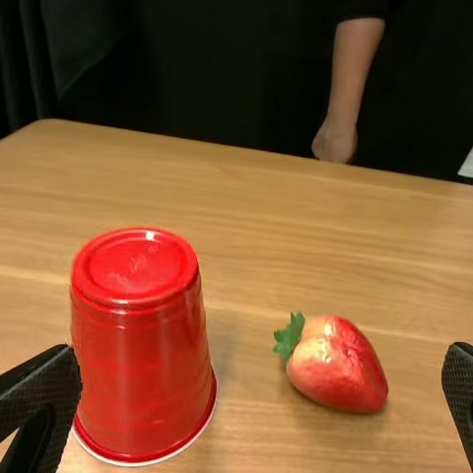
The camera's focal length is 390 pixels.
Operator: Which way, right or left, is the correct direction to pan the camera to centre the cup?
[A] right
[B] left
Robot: [B] left
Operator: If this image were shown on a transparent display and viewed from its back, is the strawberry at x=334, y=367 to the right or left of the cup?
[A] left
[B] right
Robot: [A] left
